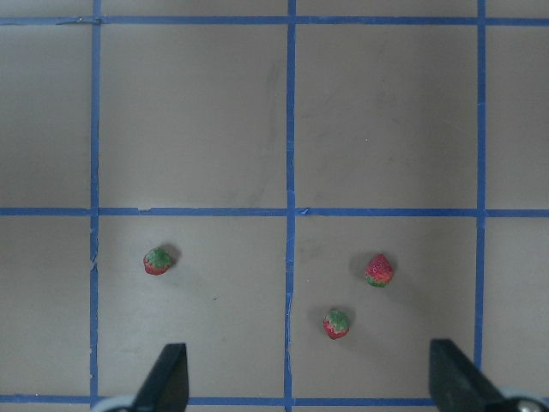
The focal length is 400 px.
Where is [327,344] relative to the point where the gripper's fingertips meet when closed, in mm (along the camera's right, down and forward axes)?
(52, 113, 336)

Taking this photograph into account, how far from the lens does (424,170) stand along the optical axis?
0.492 meters

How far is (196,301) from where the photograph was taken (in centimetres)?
49.6

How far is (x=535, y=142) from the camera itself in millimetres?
491

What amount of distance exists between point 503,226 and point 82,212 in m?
0.521

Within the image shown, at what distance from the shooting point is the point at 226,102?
49.1 centimetres

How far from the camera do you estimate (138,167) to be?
1.616ft

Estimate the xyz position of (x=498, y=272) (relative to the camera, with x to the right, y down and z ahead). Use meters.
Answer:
(0.277, 0.081, 0.494)

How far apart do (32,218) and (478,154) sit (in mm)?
558

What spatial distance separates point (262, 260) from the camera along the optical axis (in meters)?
0.495

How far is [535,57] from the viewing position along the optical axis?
0.489 m

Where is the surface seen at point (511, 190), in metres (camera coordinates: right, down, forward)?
(0.292, -0.020, 0.492)

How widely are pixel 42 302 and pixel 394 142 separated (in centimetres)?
48.0

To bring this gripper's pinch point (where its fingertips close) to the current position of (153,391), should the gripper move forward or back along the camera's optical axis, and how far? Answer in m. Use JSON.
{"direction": "back", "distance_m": 0.048}

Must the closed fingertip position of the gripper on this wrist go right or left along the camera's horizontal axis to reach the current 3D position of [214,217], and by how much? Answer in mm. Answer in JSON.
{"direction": "left", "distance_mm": 89}

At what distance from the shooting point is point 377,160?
492mm

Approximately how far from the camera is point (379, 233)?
19.45 inches

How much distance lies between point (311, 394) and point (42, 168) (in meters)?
0.437

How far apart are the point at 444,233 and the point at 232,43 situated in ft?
1.154

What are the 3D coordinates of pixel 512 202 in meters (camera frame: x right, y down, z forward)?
(0.293, -0.006, 0.492)

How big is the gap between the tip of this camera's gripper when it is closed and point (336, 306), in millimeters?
348

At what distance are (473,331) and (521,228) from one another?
141 mm
